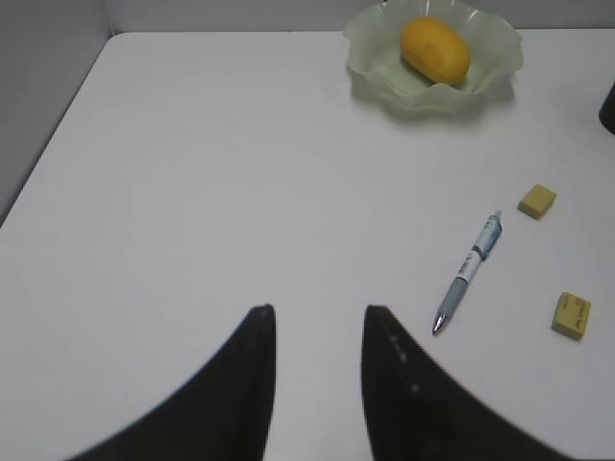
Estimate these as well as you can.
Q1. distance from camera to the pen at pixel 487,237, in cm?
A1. 42.9

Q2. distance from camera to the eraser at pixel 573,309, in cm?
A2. 37.9

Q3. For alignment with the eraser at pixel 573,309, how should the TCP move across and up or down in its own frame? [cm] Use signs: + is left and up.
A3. (-20.7, -13.5)

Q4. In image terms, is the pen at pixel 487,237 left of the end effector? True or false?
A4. false

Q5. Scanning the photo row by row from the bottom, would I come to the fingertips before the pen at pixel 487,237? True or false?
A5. true

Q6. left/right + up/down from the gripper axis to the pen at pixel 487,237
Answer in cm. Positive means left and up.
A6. (-15.8, -10.2)

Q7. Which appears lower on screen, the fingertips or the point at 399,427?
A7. the point at 399,427

